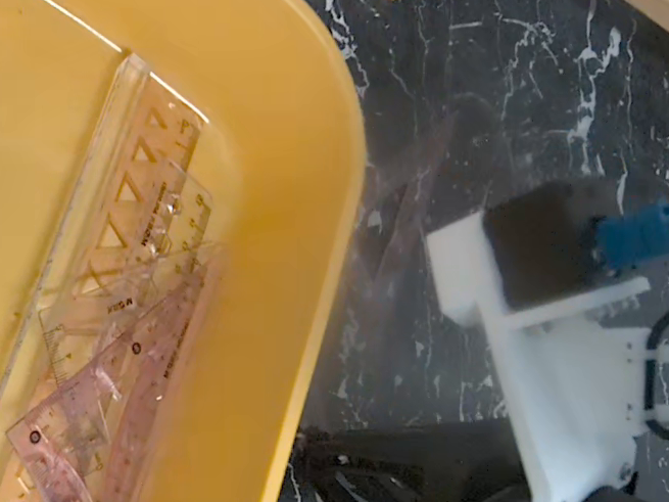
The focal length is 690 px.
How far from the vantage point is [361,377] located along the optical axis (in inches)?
12.94

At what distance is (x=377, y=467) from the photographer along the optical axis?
0.27 m

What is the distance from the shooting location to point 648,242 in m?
0.21

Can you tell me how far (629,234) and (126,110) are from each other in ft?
0.55

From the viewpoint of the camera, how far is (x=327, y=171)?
258mm

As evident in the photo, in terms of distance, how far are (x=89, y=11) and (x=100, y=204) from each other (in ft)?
0.22

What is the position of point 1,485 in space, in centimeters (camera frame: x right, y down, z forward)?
(-10.8, 7.2, 20.1)

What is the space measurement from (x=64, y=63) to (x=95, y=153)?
3.2 centimetres

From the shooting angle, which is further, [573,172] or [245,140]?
[573,172]

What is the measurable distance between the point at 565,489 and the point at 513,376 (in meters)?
0.04

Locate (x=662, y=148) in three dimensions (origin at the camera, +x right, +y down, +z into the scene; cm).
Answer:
(20.6, -5.8, 54.9)

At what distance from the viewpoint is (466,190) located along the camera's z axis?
0.40 metres

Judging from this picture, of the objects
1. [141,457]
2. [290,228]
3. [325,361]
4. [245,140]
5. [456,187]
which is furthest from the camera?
[456,187]

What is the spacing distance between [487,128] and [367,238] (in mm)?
114

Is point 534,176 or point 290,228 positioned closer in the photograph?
point 290,228

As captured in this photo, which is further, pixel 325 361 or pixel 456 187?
pixel 456 187

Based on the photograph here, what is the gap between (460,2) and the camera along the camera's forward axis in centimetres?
42.4

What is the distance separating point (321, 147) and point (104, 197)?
8.1 centimetres

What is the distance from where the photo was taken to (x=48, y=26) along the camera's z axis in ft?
0.79

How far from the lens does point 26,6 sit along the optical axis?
23.7 centimetres

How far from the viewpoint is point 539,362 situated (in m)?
0.22

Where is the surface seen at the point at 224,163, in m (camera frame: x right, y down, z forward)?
(-0.047, -0.034, 0.288)

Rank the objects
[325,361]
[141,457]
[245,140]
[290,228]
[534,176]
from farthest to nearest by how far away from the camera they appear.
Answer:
[534,176] → [325,361] → [245,140] → [290,228] → [141,457]
